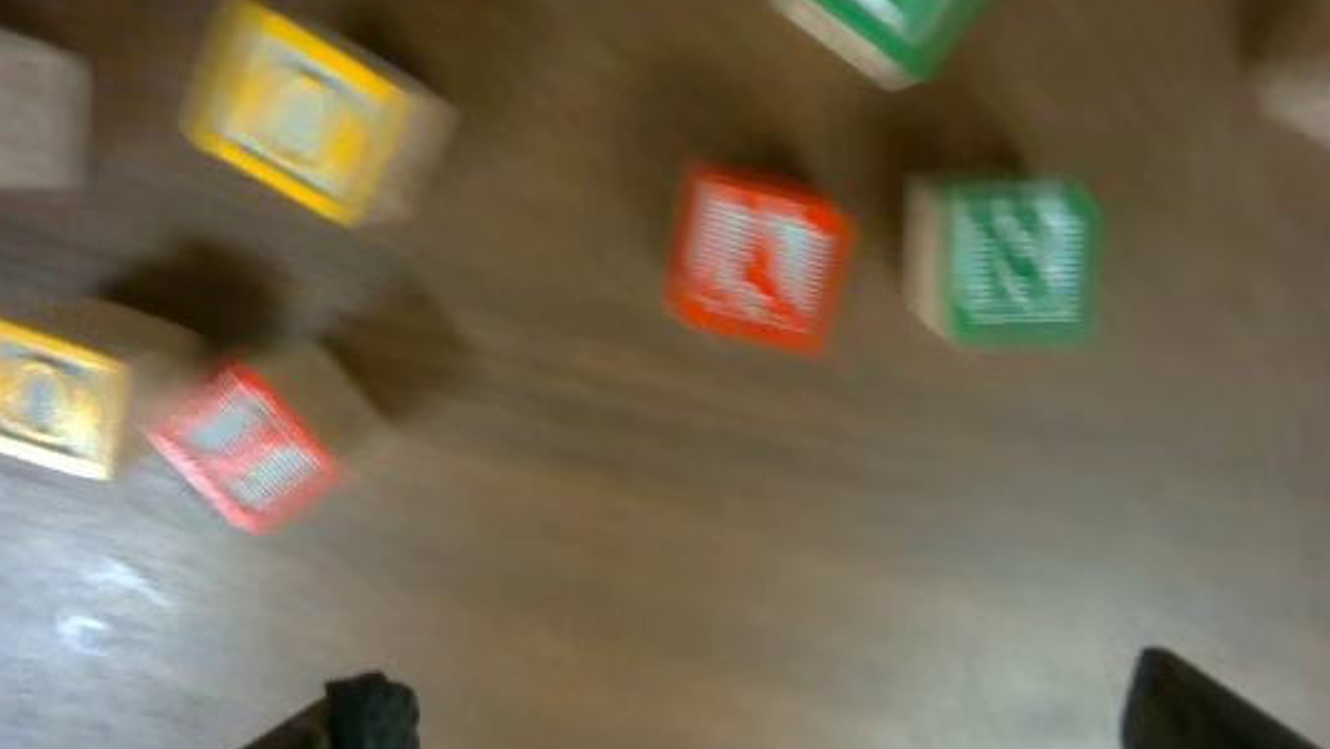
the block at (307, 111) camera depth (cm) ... 15.7
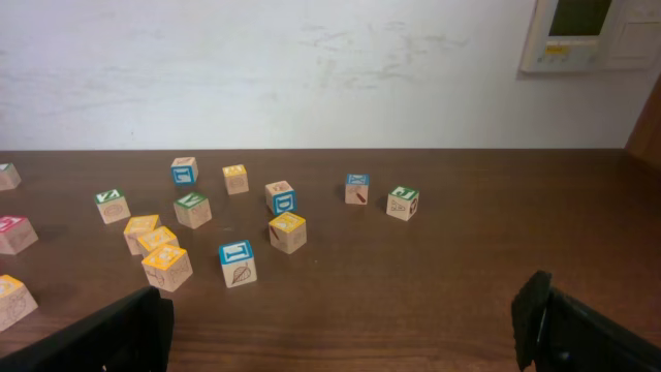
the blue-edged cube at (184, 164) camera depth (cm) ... 49.6
